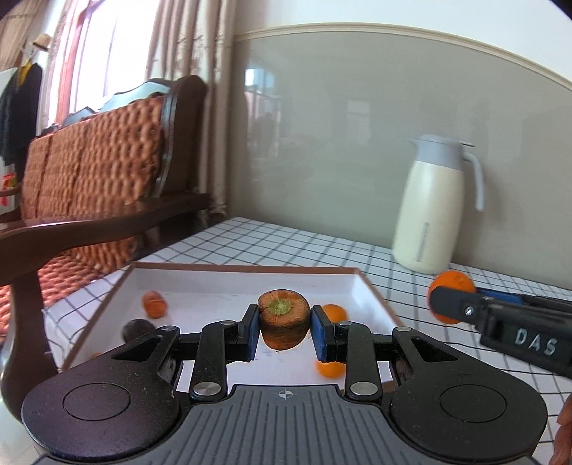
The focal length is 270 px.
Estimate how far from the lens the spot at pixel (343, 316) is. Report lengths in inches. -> 11.7 inches.
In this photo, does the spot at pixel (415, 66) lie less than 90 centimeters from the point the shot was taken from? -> Yes.
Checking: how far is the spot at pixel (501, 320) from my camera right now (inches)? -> 3.3 inches.
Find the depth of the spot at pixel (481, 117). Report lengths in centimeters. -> 44.7 centimeters.
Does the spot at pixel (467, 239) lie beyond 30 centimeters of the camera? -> Yes.
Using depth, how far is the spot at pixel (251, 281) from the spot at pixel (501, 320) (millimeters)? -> 316 millimeters.
